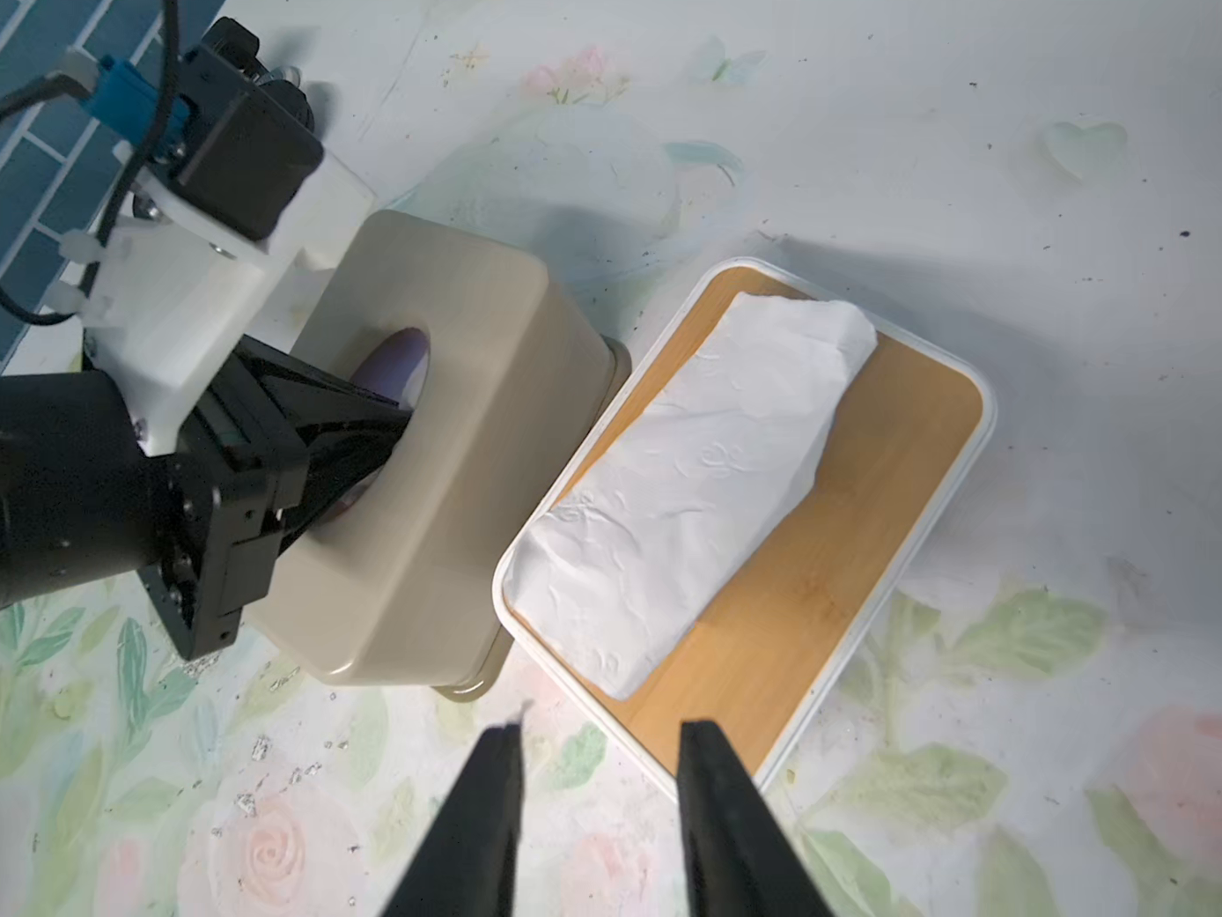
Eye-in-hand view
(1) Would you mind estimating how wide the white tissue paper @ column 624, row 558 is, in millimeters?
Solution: approximately 56 mm
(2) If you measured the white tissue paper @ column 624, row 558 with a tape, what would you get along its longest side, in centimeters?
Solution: approximately 13.7 cm
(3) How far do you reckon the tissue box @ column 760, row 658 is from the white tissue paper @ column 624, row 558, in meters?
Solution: approximately 0.071 m
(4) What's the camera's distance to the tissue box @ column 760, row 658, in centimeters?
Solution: approximately 20.8 cm
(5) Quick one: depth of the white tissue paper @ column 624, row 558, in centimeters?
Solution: approximately 17.6 cm
